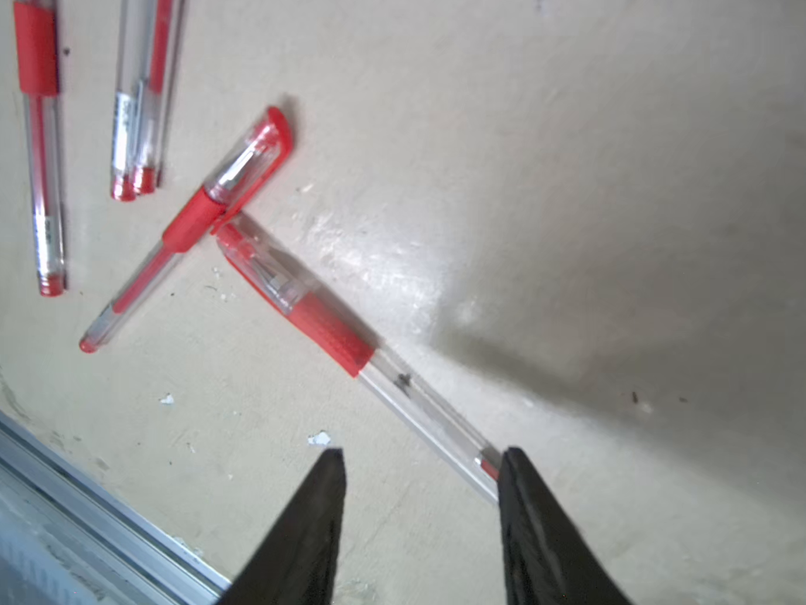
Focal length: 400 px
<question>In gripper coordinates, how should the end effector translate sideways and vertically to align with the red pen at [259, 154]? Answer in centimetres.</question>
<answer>Left: 4.9 centimetres and up: 5.7 centimetres</answer>
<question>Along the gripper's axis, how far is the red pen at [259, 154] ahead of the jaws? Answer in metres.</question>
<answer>0.062 metres</answer>
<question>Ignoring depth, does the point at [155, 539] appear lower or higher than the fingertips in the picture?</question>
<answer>Lower</answer>
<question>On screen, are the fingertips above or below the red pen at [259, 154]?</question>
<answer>Below</answer>
